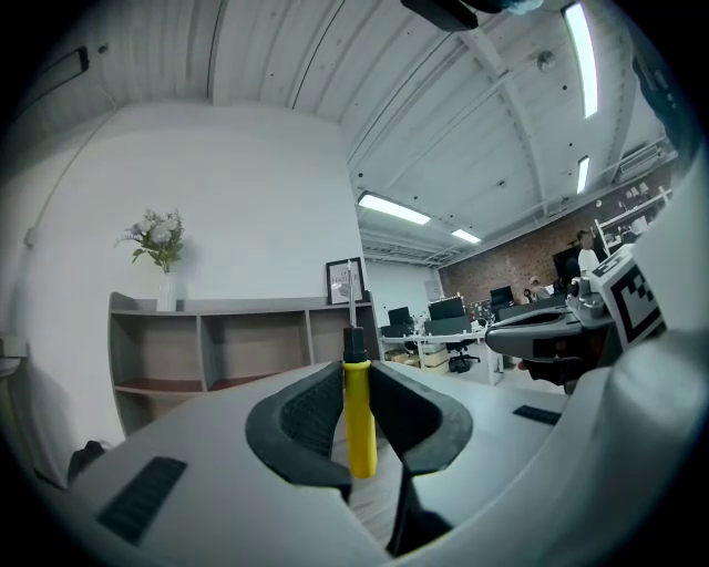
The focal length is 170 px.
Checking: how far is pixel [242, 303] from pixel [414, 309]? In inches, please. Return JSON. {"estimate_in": 189.1}
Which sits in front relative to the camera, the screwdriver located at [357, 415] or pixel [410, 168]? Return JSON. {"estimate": "screwdriver located at [357, 415]"}
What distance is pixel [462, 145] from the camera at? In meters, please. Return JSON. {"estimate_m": 1.472}
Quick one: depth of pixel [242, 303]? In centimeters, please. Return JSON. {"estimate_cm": 53.4}
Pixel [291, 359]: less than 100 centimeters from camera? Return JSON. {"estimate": true}
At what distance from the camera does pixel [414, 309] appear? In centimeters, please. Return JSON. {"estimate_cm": 472.8}
